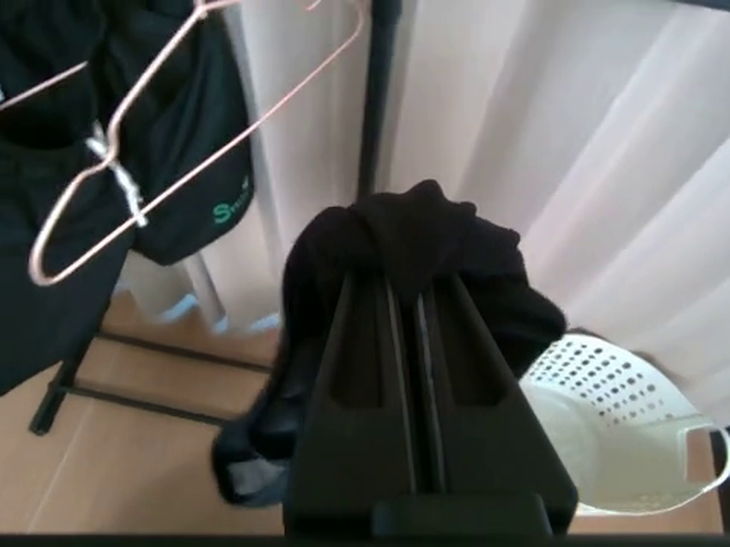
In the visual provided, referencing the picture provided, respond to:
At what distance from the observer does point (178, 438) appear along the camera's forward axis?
49.53 inches

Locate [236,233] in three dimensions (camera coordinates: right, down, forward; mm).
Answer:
(-259, -81, 987)

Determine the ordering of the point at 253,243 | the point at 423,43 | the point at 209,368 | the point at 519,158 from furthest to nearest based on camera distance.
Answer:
the point at 209,368
the point at 253,243
the point at 519,158
the point at 423,43

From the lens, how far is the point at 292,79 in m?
0.605

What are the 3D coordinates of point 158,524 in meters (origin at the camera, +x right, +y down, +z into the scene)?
(-0.487, 0.595, 1.147)

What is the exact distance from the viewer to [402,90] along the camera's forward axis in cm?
58.6

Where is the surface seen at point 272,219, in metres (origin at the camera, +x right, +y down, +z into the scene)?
(-0.160, -0.094, 0.855)

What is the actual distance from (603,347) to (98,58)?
3.808 feet

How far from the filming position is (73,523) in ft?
3.712

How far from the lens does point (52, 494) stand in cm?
116.2

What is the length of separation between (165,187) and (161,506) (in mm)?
888

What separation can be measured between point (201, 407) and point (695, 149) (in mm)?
1205

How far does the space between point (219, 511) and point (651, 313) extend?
1.069 meters

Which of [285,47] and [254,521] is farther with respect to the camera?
[254,521]

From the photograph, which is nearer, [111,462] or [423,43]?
[423,43]

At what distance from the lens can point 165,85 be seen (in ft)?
1.883

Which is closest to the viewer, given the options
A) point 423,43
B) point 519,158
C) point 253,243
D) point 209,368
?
point 423,43

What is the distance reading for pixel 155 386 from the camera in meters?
1.315

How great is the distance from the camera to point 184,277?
3.568 feet

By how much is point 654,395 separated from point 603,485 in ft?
0.832

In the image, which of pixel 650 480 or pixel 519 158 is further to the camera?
pixel 650 480

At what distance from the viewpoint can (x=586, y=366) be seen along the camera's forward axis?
1269 mm

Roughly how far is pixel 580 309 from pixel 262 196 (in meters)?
0.672
